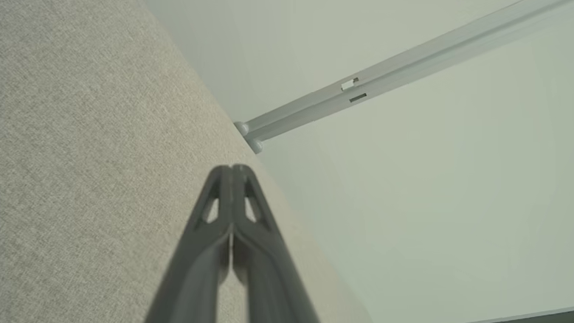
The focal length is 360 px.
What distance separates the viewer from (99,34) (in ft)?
0.90

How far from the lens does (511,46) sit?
656 mm

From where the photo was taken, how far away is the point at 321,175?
2.866 ft

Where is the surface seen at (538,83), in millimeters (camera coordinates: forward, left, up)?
(696, -429, 135)

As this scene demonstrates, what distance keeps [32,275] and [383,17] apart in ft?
2.03

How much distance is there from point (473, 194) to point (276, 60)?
20.78 inches

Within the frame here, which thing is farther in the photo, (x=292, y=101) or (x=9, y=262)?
(x=292, y=101)

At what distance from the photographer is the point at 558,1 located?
0.58 metres

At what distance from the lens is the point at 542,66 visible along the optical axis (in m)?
0.68

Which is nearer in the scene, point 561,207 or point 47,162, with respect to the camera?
point 47,162

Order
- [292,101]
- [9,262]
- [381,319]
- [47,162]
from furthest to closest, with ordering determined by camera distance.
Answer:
1. [381,319]
2. [292,101]
3. [47,162]
4. [9,262]

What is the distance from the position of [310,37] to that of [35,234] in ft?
1.92

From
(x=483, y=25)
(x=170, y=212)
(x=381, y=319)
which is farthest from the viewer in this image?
(x=381, y=319)

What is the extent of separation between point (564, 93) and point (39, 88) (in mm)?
811

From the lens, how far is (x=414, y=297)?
1124mm

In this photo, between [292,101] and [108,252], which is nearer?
[108,252]

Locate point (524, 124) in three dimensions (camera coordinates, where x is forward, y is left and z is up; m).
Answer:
(0.754, -0.440, 0.070)

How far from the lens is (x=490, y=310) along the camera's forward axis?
1127 millimetres

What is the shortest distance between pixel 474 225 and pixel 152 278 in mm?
868

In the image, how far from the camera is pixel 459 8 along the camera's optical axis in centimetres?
60.6

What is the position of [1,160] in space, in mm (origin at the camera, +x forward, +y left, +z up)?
(165, 149, 0)

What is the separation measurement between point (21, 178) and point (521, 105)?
79.9 centimetres

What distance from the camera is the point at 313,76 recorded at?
28.41 inches
